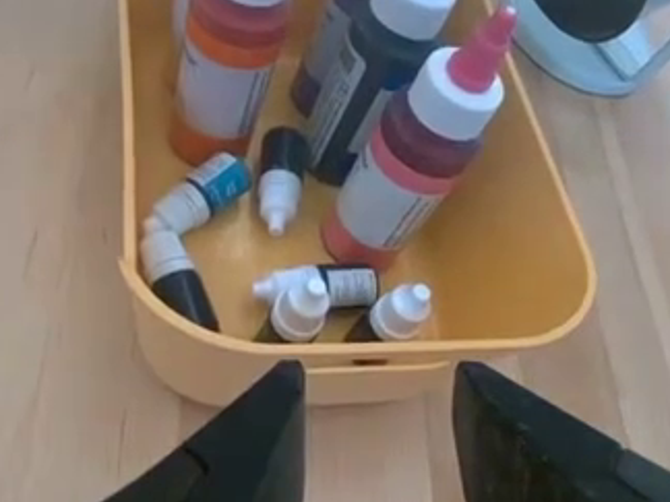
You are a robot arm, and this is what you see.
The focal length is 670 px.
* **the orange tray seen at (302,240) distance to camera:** 11.2 in
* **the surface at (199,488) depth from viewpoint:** 2.5 in
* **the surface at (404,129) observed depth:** 8.9 in
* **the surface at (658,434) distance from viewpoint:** 11.5 in
